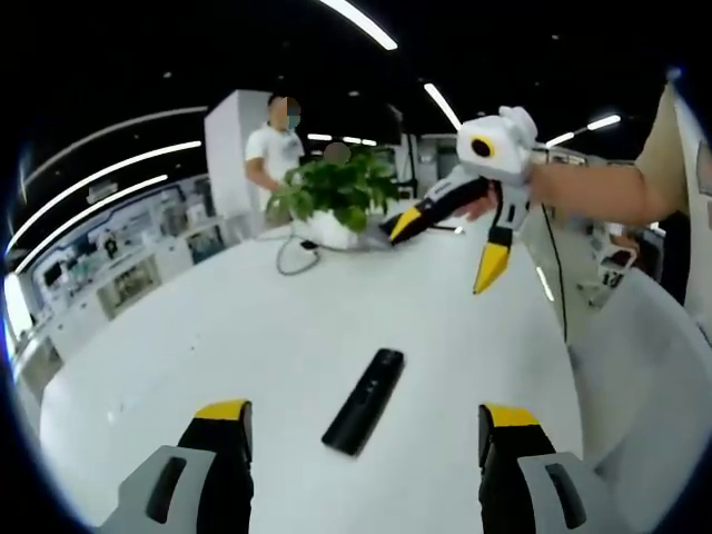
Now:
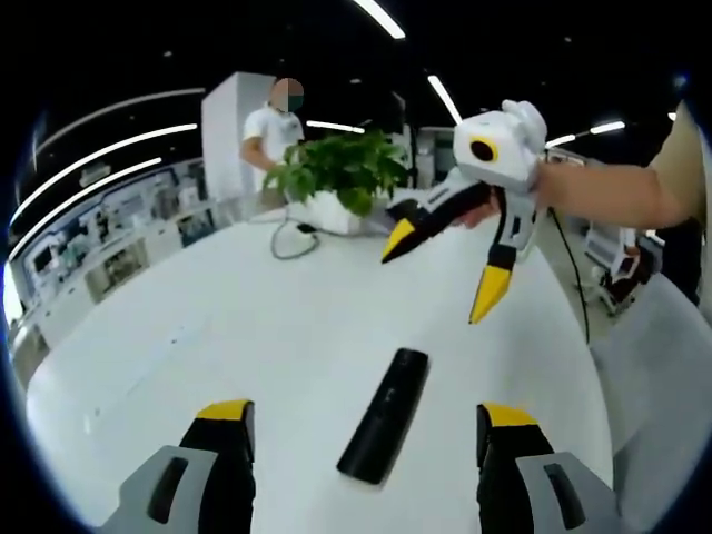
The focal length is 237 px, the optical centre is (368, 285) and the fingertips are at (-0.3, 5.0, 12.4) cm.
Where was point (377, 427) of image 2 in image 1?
[359, 412]
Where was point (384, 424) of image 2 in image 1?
[365, 409]
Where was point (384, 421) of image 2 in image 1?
[365, 406]
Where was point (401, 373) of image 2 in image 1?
[383, 369]
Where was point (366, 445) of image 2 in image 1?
[349, 425]
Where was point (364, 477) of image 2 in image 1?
[344, 449]
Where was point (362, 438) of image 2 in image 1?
[344, 420]
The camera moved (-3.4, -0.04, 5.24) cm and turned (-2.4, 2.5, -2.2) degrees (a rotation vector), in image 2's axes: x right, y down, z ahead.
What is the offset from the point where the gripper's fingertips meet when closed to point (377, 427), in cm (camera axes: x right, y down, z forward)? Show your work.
In image 1: (359, 412)
Lens distortion: too large to triangulate
Depth: about 18.3 cm
Right of the camera: about 0.8 cm
Down from the camera: about 12.7 cm
From the fingertips = (right, down, depth) - fingertips = (0.8, 12.7, 18.3) - (-0.3, 5.0, 12.4) = (1.1, 7.7, 5.9) cm
Would the fingertips close on that exact spot? no
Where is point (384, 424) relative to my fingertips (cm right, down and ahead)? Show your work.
In image 1: (365, 409)
Lens distortion: too large to triangulate
Depth: about 18.6 cm
Right of the camera: about 1.5 cm
Down from the camera: about 12.5 cm
From the fingertips = (right, down, depth) - fingertips = (1.5, 12.5, 18.6) - (-0.3, 5.0, 12.4) = (1.8, 7.5, 6.2) cm
Would the fingertips close on that exact spot? no
